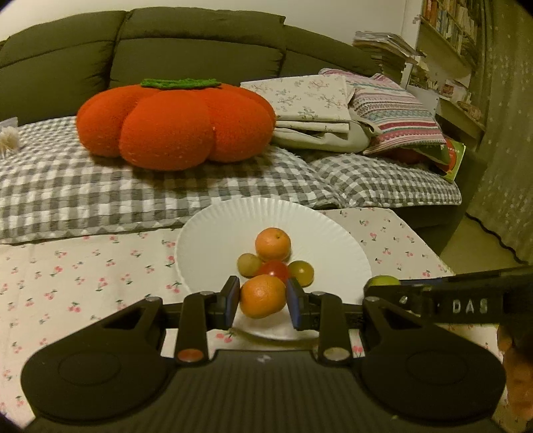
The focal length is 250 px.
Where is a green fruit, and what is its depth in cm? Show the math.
Location: (300, 269)
Edges: (292, 261), (312, 282)
Span in pixels = sqrt((312 - 292)^2 + (282 - 261)^2) = 29 px
Actual span: about 3.2 cm
Distance from the camera = focal length * actual span / span in pixels = 250 * 3.2 / 29 = 27.6 cm
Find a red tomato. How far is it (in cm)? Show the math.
Location: (274, 268)
Edges: (261, 265), (290, 274)
Span in pixels = sqrt((290 - 261)^2 + (274 - 265)^2) = 30 px
Actual span: about 3.0 cm
Distance from the camera = focal length * actual span / span in pixels = 250 * 3.0 / 30 = 25.0 cm
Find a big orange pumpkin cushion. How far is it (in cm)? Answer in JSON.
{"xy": [173, 128], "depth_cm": 27.6}
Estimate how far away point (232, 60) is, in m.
0.68
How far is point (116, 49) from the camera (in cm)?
55.5
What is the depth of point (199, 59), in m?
0.65
